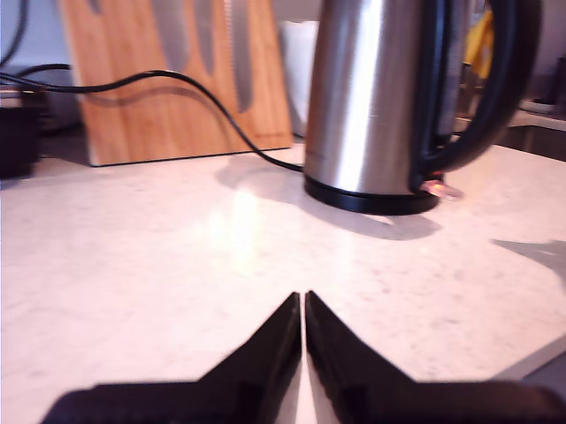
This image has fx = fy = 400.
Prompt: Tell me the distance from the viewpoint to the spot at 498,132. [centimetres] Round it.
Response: Estimated at 31 centimeters.

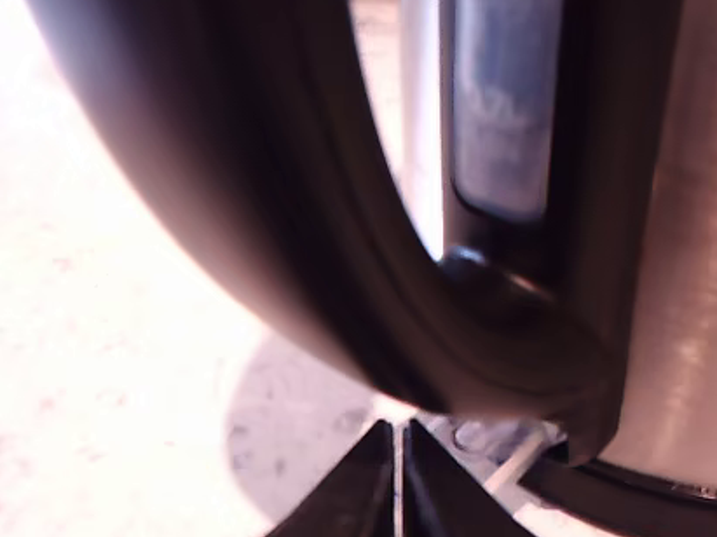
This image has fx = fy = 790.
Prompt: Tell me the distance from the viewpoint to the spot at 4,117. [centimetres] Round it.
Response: Estimated at 39 centimeters.

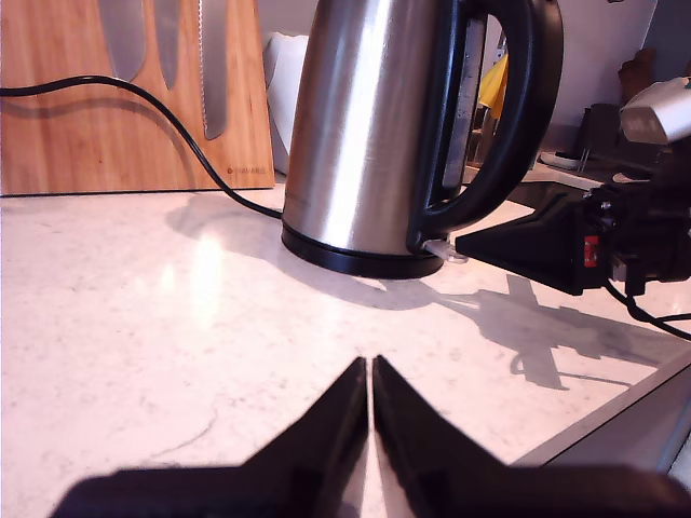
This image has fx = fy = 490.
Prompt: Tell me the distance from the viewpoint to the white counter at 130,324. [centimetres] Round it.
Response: Estimated at 27 centimeters.

